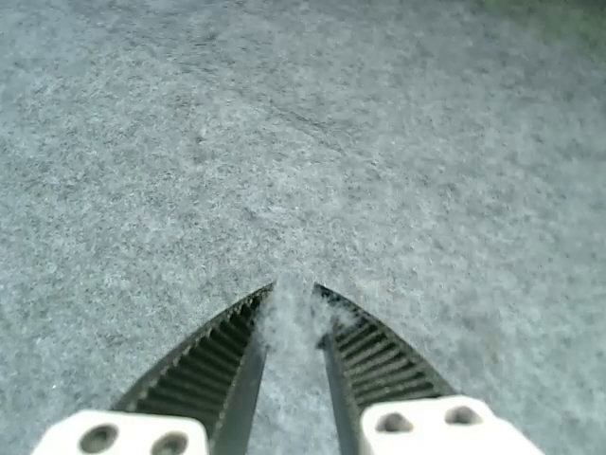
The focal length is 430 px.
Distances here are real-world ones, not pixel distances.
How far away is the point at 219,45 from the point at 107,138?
0.086 m

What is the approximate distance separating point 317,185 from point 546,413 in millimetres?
131

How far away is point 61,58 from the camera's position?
245 millimetres

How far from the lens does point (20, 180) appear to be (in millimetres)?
208

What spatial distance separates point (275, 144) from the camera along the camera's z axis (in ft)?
0.715

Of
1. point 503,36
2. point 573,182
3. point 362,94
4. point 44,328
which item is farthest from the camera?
point 503,36

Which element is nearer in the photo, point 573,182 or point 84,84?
point 573,182

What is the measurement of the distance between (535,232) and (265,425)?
0.470ft

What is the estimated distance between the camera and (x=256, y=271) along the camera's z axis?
0.186m

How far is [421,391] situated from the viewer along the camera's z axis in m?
0.087

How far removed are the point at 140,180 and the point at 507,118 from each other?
0.190 metres

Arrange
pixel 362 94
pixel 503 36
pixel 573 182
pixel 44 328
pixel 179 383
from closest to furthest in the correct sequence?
1. pixel 179 383
2. pixel 44 328
3. pixel 573 182
4. pixel 362 94
5. pixel 503 36

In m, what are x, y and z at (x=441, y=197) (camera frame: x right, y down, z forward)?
(0.066, -0.014, 0.203)

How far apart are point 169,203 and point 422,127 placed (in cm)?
13.4

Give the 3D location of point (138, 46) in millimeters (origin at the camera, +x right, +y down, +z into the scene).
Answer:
(-96, -105, 250)

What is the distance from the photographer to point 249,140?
21.9cm

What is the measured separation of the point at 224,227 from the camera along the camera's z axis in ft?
0.644

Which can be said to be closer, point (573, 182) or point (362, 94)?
point (573, 182)

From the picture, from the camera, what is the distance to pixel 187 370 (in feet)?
0.307

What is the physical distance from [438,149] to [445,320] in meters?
0.088

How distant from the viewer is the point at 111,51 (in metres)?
0.248

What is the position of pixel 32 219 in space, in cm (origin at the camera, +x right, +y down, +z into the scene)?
(-12.5, -0.4, 19.8)

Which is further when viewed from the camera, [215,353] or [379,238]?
[379,238]
